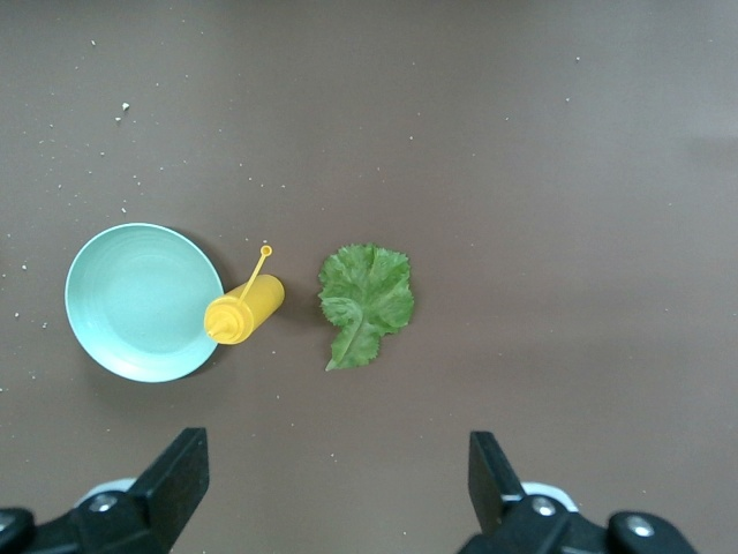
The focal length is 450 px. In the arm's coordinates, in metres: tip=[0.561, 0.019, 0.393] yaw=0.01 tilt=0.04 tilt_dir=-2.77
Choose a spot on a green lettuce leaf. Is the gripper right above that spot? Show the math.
Green lettuce leaf: at (367, 300)
Spot straight below the gripper: (371, 287)
Offset right in the picture: about -0.005 m
Offset up in the picture: about -0.017 m
Picture right, in the arm's axes = (cos(yaw), sin(yaw)) = (cos(0.01), sin(0.01)) = (1.000, 0.010)
Picture up, in the arm's axes = (-sin(yaw), cos(yaw)) = (-0.010, 1.000)
Move = offset right * picture right + offset up * picture up = -0.005 * (1.000, 0.010) + (-0.017) * (-0.010, 1.000) = (-0.005, -0.017) m
Target = tip + move = (0.561, 0.019) + (-0.005, -0.017) = (0.556, 0.002) m
Distance to move = sqrt((-0.005)^2 + (-0.017)^2) = 0.018 m
Lined up (within 0.02 m)? 0.018 < 0.02, so yes
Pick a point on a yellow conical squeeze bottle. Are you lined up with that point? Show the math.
Yellow conical squeeze bottle: at (236, 312)
Spot straight below the gripper: (371, 287)
Offset right in the picture: about -0.120 m
Offset up in the picture: about -0.003 m
Picture right, in the arm's axes = (cos(yaw), sin(yaw)) = (cos(0.01), sin(0.01)) = (1.000, 0.010)
Picture up, in the arm's axes = (-sin(yaw), cos(yaw)) = (-0.010, 1.000)
Move = offset right * picture right + offset up * picture up = -0.120 * (1.000, 0.010) + (-0.003) * (-0.010, 1.000) = (-0.120, -0.004) m
Target = tip + move = (0.561, 0.019) + (-0.120, -0.004) = (0.441, 0.015) m
Distance to move = sqrt((-0.120)^2 + (-0.004)^2) = 0.120 m
Lined up (within 0.02 m)? 0.120 >= 0.02, so no
